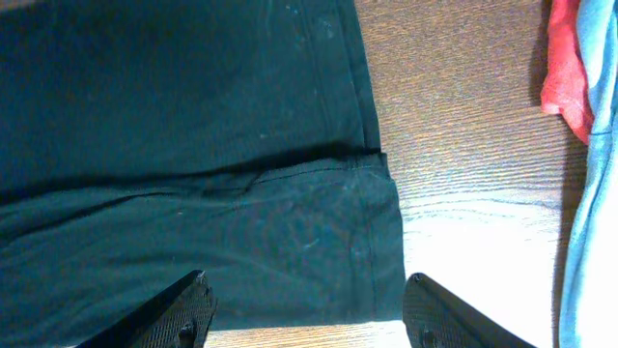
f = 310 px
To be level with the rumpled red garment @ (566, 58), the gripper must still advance 12.5cm.
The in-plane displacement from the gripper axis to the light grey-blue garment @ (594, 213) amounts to 18.1cm to the right and 3.3cm down.
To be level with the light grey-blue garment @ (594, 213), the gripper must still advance 9.7cm.
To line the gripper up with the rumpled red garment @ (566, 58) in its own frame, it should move 15.4cm to the right and 5.6cm up.
